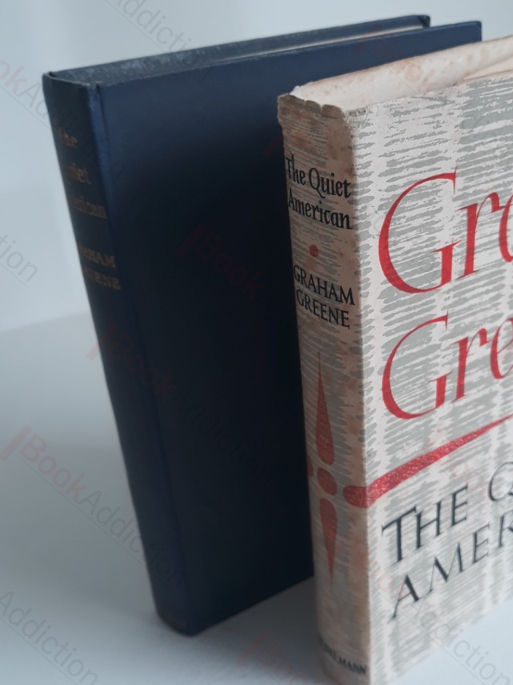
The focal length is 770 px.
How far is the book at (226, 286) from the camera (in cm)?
26.8
